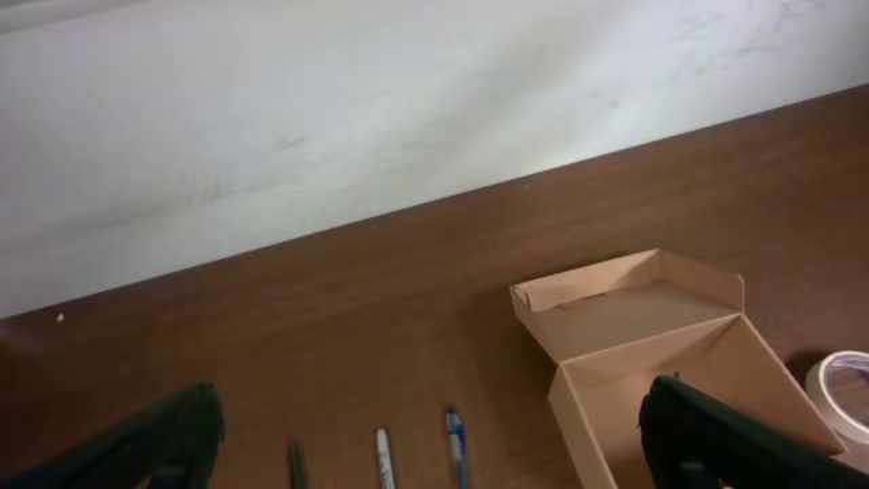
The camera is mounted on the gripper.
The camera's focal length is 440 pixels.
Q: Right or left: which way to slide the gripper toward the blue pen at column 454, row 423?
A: right
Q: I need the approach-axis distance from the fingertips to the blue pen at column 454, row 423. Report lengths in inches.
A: about 11.1 in
